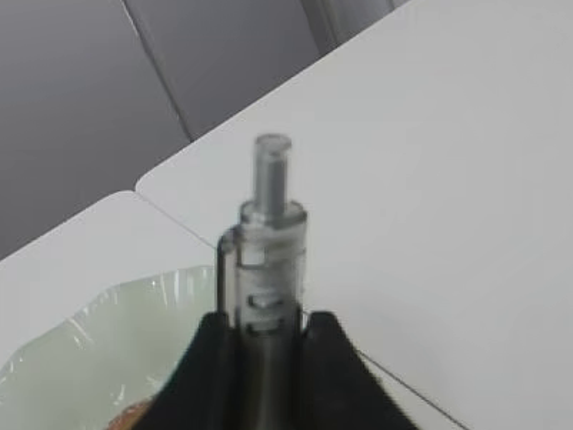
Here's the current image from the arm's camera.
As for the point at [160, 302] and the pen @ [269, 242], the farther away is the point at [160, 302].
